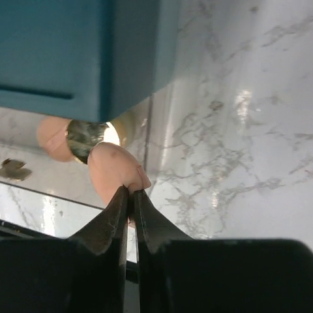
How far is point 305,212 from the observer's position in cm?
26.9

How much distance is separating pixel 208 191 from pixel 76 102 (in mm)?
211

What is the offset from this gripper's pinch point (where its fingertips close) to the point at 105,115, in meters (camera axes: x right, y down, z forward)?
(-0.006, -0.038, -0.045)

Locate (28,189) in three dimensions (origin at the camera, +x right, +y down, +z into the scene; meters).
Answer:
(-0.181, 0.047, 0.345)

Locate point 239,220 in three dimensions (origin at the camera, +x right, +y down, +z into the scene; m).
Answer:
(0.091, 0.071, 0.290)

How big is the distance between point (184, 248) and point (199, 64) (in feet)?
0.754

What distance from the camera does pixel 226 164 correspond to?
0.269 metres

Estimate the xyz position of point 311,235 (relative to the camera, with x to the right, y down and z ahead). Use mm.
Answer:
(160, 82, 277)

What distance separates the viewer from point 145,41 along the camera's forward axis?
0.135 metres

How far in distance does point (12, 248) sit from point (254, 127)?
0.812 feet

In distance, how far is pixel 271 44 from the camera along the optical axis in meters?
0.222

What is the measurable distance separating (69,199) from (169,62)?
220 mm

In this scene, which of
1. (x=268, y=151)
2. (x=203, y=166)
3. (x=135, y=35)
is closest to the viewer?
(x=135, y=35)

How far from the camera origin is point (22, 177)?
0.276m

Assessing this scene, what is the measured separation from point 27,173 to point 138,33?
228mm

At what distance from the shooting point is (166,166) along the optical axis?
0.284 metres

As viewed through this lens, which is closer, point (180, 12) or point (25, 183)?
point (180, 12)

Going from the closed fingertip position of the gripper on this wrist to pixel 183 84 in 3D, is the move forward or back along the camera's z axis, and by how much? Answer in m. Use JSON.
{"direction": "forward", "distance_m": 0.100}

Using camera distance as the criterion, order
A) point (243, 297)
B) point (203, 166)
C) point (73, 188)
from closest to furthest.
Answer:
point (243, 297), point (203, 166), point (73, 188)

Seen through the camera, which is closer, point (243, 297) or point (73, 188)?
point (243, 297)

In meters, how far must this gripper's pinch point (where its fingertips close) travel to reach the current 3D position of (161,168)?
0.140

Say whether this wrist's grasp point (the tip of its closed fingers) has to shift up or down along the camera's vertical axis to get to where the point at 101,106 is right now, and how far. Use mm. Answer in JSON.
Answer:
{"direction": "up", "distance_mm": 41}

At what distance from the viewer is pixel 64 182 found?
0.325 m

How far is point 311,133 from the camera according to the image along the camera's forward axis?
24.1cm

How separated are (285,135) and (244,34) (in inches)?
3.88

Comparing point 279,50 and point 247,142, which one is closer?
point 279,50

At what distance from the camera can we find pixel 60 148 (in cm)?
27.5
